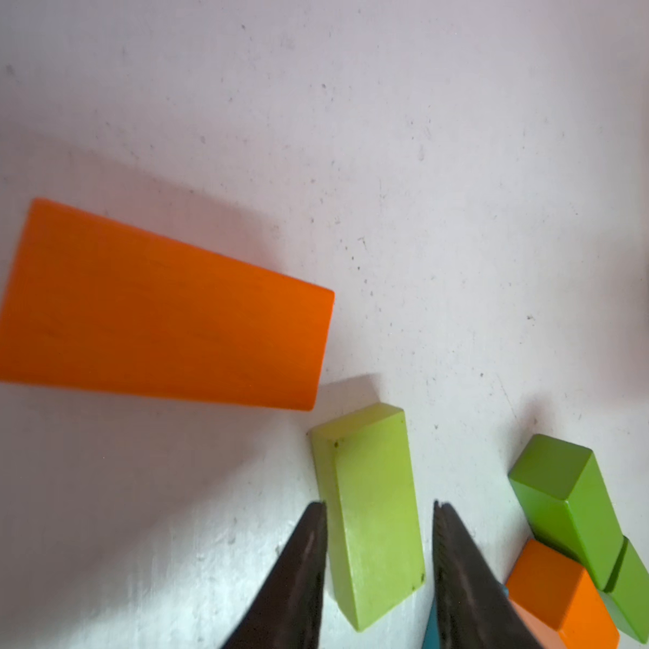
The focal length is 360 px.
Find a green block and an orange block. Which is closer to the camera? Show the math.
Green block: at (556, 476), depth ~ 16.8 cm
Orange block: at (131, 312), depth ~ 6.9 cm
Depths: 6.9 < 16.8
Closer: orange block
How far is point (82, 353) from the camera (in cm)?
6.5
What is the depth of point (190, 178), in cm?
10.0
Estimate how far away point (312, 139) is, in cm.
12.1
